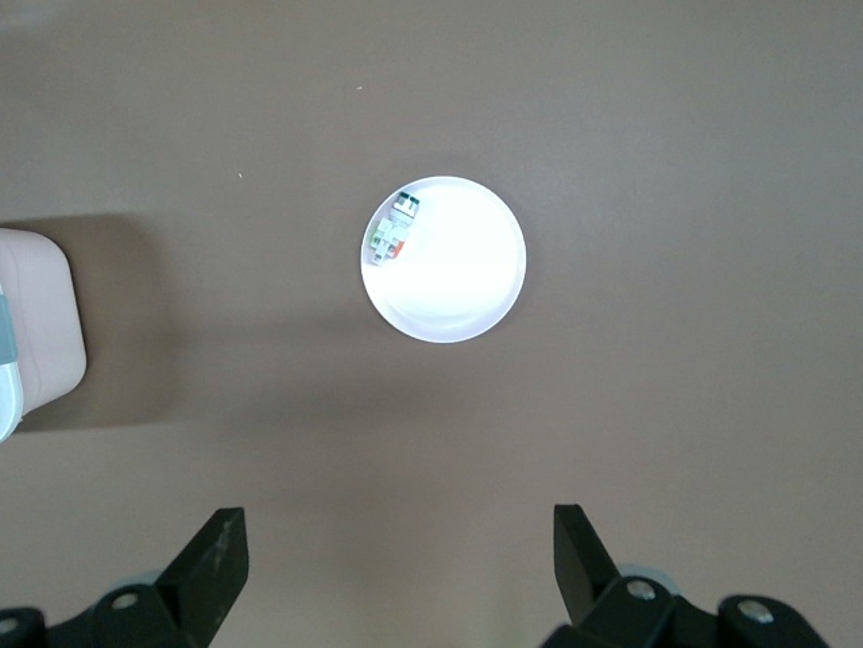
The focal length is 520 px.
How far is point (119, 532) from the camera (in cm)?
67.1
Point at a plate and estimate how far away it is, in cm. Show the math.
Pixel: (453, 280)
Endpoints: (360, 259), (525, 259)
Span in the image = 525 - 360 = 165 px
Actual span ≈ 18.4 cm
Distance from the camera = focal length · actual span / span in the image = 520 · 18.4 / 165 = 58.0 cm
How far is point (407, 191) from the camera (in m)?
0.57
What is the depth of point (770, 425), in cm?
61.0
